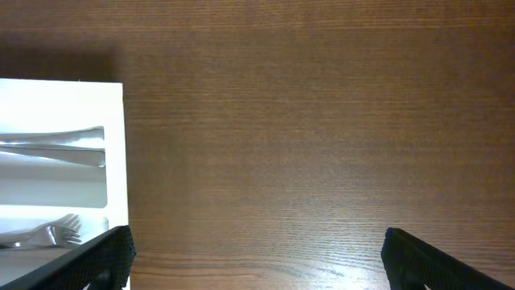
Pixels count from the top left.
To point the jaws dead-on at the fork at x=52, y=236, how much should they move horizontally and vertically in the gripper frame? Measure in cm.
left: 22.7 centimetres / down: 14.3 centimetres

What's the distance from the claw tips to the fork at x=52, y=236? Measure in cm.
30.5 centimetres

